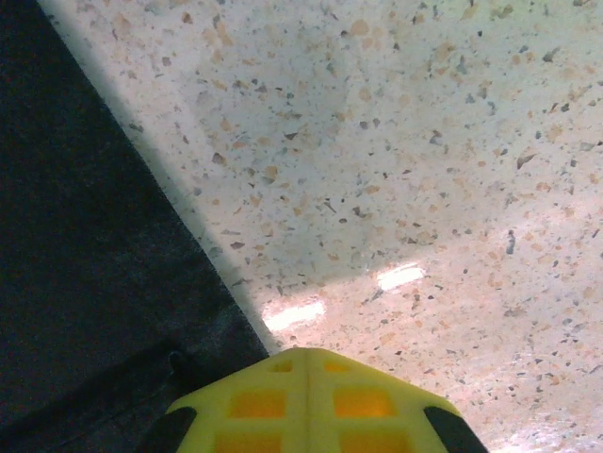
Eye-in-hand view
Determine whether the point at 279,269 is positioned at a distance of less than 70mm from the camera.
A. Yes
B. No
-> B
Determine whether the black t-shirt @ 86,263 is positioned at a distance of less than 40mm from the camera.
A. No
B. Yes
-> A
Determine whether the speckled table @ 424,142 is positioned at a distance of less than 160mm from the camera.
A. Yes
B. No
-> A
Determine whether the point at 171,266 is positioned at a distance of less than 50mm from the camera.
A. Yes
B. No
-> B
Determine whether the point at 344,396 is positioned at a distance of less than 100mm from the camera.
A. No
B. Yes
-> B
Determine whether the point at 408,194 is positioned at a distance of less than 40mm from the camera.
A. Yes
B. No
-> B
